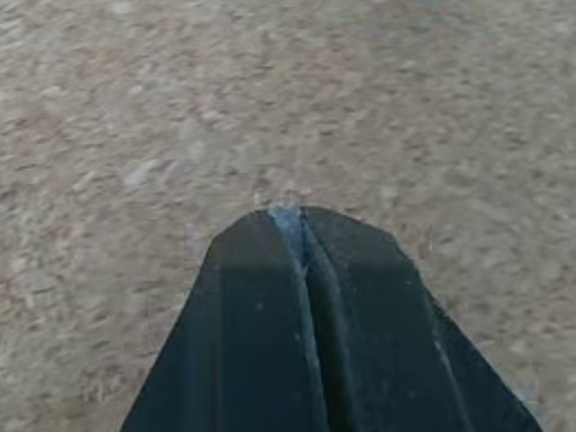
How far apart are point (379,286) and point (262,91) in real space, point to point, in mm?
Approx. 52 mm

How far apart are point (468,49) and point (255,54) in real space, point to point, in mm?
Approx. 33 mm

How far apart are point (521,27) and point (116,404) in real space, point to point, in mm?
Approx. 86 mm

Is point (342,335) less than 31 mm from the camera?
No

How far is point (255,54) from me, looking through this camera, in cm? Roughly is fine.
Approx. 13 cm

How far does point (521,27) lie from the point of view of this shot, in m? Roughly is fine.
Approx. 0.14 m

